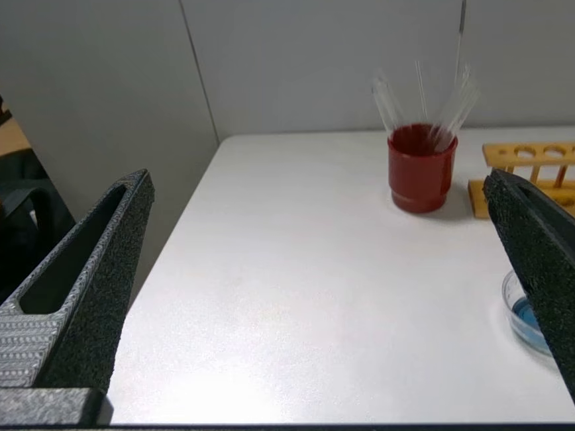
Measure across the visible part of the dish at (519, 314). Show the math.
True size: about 7.0 cm
Opposite edges: (504, 276), (536, 351)
Size in pixels = sqrt((536 - 504)^2 + (351 - 276)^2) = 82 px
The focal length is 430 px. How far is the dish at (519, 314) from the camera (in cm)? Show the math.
Depth = focal length * true size / size in pixels = 430 * 7.0 / 82 = 36.7 cm
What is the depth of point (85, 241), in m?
0.093
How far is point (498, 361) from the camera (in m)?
0.377
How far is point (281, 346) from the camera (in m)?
0.421
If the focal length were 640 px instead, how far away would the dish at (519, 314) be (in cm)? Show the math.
Depth = focal length * true size / size in pixels = 640 * 7.0 / 82 = 54.6 cm
